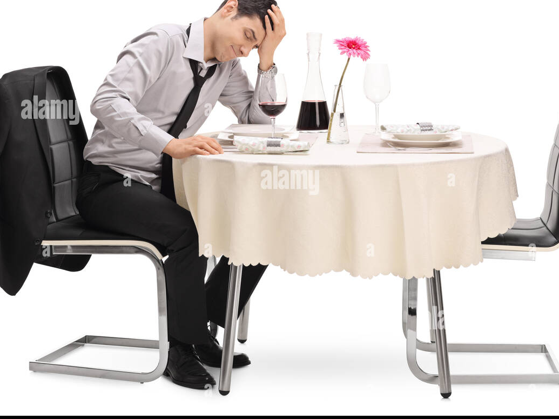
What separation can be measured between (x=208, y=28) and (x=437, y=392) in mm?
1951

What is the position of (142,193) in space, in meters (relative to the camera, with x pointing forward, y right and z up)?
(3.77, -0.60, 0.07)

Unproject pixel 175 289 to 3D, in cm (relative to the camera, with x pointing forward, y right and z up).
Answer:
(371, -45, -35)

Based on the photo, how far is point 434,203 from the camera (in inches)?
131

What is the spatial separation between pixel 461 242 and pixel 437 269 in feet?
0.47

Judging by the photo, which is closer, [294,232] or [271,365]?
[294,232]

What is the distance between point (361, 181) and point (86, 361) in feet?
5.78

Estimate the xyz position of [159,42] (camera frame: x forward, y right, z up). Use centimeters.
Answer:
(387, -54, 75)

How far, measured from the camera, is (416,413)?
3.49 m

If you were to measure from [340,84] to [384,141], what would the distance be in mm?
330

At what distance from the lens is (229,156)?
136 inches

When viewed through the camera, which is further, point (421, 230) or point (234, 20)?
point (234, 20)

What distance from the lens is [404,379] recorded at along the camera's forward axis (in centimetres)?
386

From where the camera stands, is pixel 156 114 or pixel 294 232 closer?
pixel 294 232

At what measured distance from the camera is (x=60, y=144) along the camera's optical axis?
4.02 m

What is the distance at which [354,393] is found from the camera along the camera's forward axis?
147 inches

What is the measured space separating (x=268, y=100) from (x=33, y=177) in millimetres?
1193

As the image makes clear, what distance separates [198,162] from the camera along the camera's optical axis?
350 centimetres

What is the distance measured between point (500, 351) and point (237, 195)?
66.1 inches

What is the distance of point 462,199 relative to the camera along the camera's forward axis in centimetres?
335

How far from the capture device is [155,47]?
3856 millimetres
